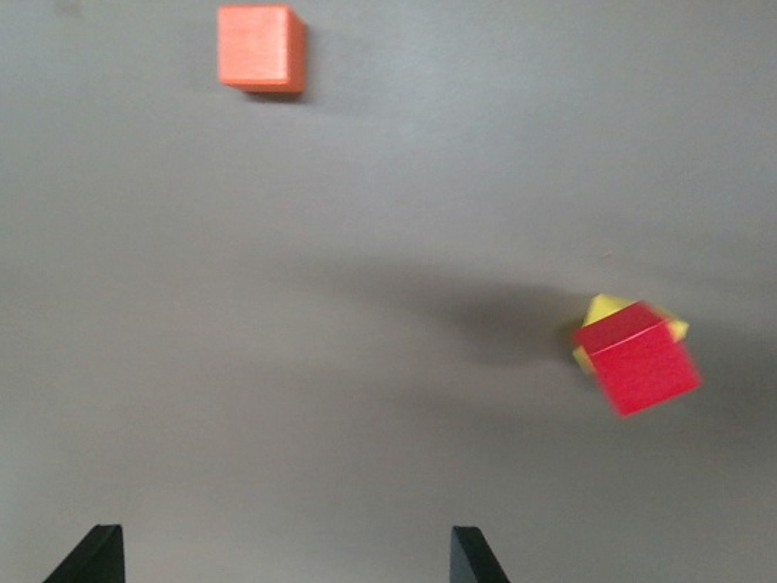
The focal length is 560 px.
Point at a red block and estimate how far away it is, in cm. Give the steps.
Location: (644, 368)
Edges: (614, 314), (661, 401)
Size in pixels = √((661 − 614)² + (401 − 314)²) = 99 px
Physical size ≈ 6.4 cm
Distance = focal length × physical size / size in pixels = 560 × 6.4 / 99 = 36.2 cm
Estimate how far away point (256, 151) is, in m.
0.444
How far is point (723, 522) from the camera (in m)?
0.455
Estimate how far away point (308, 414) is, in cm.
50.1
